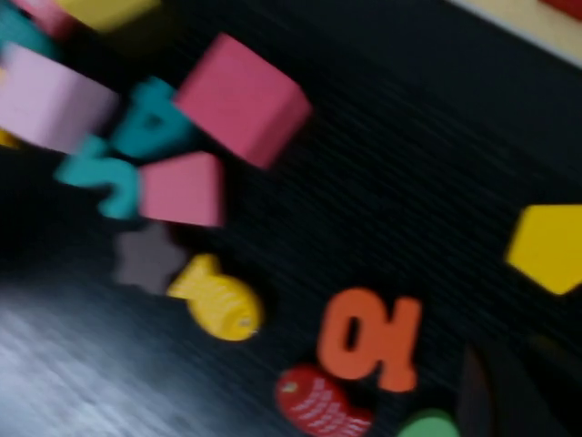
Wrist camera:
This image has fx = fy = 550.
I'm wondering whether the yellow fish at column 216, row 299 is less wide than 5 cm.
yes
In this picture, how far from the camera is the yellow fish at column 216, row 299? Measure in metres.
0.263 m
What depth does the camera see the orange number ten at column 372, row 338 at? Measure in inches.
9.8 in
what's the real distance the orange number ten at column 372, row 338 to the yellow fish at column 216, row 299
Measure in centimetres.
7.5 cm
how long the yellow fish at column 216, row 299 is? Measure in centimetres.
4.7 cm
